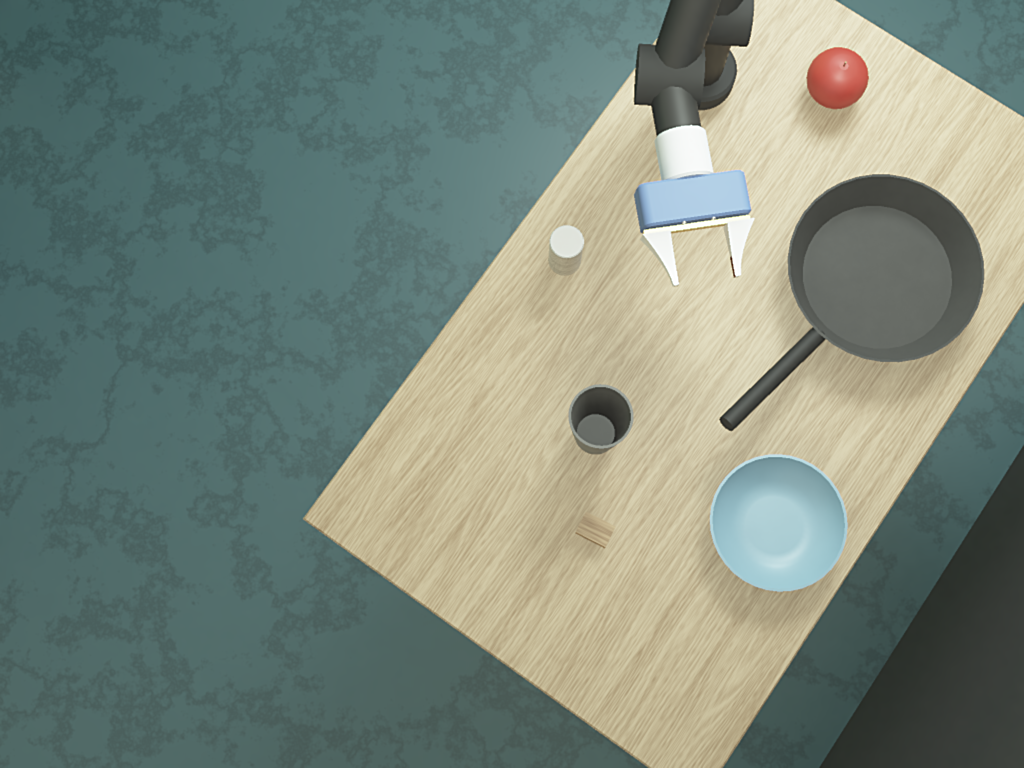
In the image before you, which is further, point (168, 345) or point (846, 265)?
point (168, 345)

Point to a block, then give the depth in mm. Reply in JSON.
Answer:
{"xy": [595, 529], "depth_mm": 1629}

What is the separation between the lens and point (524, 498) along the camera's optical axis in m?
1.65

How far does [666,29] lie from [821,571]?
650 millimetres

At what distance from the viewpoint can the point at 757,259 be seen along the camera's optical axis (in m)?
1.72

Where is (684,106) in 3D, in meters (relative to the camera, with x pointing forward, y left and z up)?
(1.545, -0.195, 0.314)

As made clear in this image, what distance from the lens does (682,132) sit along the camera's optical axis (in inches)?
60.52

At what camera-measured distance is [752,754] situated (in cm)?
223.9

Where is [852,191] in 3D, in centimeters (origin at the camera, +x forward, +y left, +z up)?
(170.5, -42.5, 24.0)

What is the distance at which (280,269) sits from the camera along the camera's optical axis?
2.42 m

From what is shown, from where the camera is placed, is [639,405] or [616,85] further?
[616,85]

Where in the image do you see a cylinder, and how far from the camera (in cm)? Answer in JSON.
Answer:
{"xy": [565, 250], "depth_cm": 164.2}

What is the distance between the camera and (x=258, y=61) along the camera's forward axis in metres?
2.50

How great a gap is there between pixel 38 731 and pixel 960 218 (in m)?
1.64

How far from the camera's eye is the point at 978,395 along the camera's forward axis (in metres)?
2.37

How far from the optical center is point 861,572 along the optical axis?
2301mm

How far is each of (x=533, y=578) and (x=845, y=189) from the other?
24.27 inches

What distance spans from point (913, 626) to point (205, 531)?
3.913 ft

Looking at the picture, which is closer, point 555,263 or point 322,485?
point 555,263
